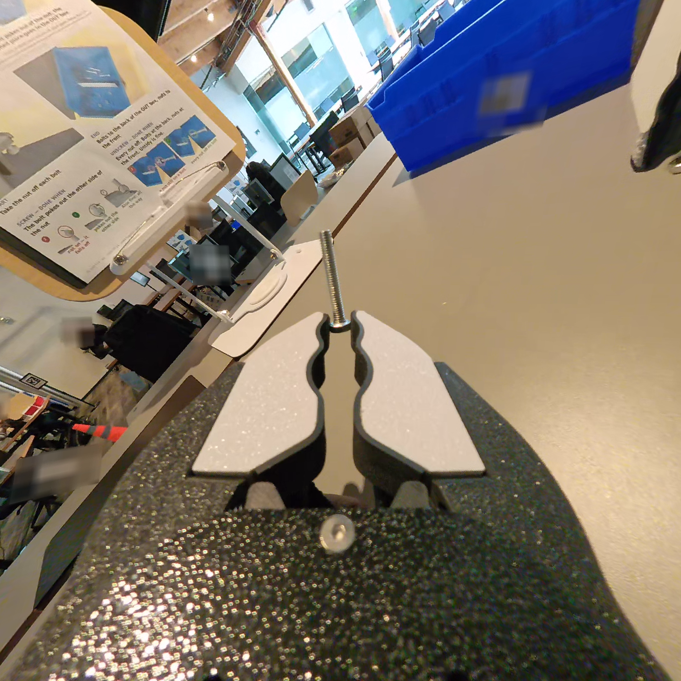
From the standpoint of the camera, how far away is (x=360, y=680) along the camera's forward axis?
0.04 meters

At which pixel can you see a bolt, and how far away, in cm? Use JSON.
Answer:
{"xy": [332, 280], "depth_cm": 13.5}

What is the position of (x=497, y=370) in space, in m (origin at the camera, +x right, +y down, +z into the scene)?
(0.087, 0.017, 0.160)

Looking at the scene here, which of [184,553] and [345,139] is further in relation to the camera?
[345,139]

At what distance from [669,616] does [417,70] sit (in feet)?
1.44

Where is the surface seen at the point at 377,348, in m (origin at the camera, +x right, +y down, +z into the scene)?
(0.013, 0.003, 0.103)

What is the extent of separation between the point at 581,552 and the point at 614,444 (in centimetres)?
8.9

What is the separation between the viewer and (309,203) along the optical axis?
2013mm

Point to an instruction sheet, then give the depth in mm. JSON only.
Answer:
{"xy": [92, 140], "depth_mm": 346}

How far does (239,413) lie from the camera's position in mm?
77

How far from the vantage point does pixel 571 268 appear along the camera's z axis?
0.17m

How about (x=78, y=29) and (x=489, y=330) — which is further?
(x=78, y=29)

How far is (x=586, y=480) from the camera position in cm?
11.1

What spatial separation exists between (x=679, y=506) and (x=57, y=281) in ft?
1.71

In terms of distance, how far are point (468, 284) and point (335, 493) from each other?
0.17 metres

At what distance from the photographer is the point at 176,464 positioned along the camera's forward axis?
0.07 m

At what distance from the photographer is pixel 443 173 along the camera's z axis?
1.150 feet

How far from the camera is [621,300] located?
14.4 centimetres
